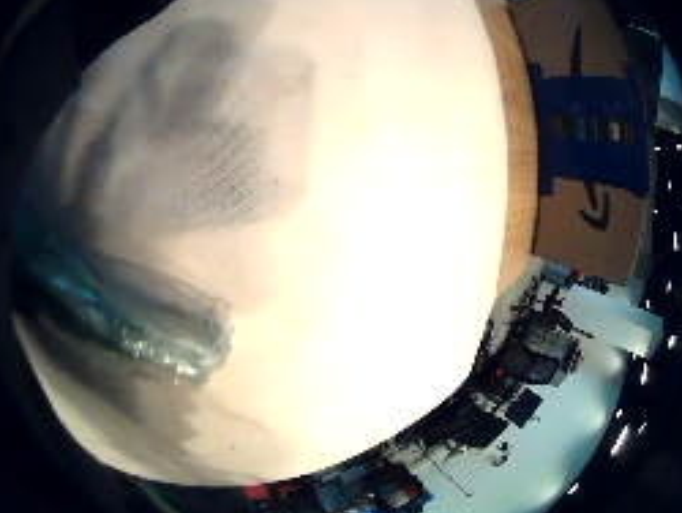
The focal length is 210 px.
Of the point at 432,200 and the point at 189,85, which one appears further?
the point at 432,200

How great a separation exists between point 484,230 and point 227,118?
8.6cm

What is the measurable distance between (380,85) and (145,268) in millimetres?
67

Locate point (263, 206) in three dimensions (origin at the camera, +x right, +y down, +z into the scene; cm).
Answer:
(-1.6, -1.0, 4.0)

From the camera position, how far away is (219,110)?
3.0 cm

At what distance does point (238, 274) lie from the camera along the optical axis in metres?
0.04

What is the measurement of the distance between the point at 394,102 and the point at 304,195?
3.2 cm

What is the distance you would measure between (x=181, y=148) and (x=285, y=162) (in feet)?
0.07

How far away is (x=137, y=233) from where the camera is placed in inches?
1.23

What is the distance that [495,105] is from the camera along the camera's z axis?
0.06 meters

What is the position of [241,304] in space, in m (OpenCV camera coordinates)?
(-0.022, 0.011, 0.044)

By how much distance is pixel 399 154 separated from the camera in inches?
1.83

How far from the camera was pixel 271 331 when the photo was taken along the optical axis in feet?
0.16

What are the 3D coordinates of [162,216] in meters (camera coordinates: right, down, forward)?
(-0.035, -0.007, 0.033)

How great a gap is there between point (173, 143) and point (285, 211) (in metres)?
0.03

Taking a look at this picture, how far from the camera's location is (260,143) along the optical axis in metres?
0.04

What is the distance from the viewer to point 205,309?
0.130 ft

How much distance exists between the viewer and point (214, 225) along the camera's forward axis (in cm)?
3.7

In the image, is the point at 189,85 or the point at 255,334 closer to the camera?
the point at 189,85
